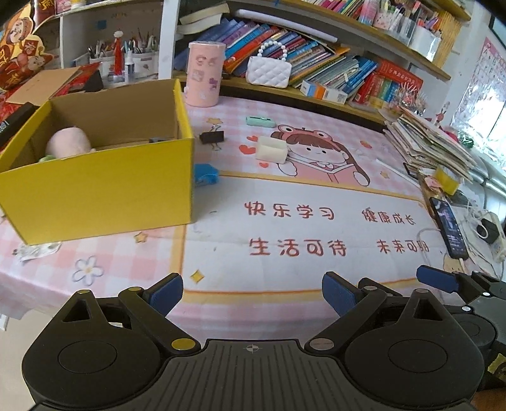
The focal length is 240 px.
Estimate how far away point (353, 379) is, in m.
0.044
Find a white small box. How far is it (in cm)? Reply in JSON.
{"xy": [272, 153], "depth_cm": 40.6}
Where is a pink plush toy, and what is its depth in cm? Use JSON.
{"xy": [68, 142], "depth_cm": 25.1}
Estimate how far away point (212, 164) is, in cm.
38.3
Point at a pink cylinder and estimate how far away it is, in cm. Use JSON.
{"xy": [205, 74], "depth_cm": 47.3}
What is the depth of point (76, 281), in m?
0.204
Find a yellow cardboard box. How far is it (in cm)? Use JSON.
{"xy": [95, 190], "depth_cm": 19.9}
